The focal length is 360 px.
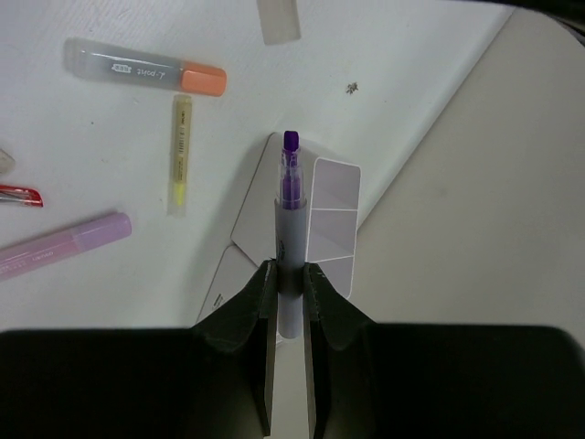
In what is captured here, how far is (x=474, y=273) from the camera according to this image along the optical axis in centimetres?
55.7

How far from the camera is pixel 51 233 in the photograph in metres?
0.29

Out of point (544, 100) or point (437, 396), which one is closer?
point (437, 396)

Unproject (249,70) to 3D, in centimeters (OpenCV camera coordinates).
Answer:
(-3.7, -13.7, 33.4)

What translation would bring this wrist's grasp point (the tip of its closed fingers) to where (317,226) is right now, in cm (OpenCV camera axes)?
(3.3, -1.1, 26.9)

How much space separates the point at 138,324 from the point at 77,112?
9.88 inches

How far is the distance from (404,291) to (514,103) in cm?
36.4

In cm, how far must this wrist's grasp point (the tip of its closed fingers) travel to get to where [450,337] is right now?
11.7

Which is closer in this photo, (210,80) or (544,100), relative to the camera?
(210,80)

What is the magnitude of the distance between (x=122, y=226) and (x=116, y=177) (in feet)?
0.14

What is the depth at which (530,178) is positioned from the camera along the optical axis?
0.55 m

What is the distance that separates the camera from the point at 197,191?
14.46 inches

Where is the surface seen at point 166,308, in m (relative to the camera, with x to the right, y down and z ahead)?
(-0.146, 0.108, 0.427)

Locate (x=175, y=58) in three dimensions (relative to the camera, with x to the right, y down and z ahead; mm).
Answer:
(-90, -125, 281)

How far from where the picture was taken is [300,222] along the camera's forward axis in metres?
0.12

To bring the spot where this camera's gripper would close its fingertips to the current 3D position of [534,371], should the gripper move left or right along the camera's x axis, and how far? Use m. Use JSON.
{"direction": "right", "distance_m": 0.021}

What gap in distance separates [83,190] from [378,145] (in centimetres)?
42.3

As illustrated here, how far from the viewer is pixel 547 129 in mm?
561

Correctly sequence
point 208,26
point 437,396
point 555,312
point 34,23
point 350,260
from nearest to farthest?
1. point 437,396
2. point 34,23
3. point 208,26
4. point 350,260
5. point 555,312

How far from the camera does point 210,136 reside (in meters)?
0.34

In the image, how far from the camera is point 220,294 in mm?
447

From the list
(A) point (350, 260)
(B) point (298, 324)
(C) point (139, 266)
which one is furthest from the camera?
(A) point (350, 260)

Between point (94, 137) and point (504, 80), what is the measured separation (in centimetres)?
64.6

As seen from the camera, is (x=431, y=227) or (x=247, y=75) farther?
(x=431, y=227)

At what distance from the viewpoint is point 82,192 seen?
0.29 metres

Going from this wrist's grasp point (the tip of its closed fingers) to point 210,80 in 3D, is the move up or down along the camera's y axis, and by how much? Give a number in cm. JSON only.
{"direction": "up", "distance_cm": 13.4}

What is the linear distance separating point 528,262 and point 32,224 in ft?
1.99
